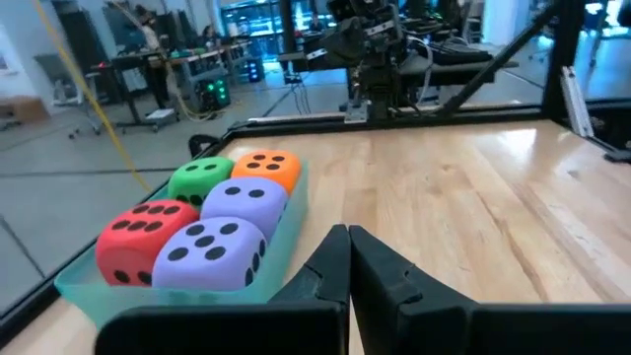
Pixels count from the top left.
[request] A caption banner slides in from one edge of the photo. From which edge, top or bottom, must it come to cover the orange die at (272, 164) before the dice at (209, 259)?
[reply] top
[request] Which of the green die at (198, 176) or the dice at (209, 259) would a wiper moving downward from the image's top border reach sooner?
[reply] the green die
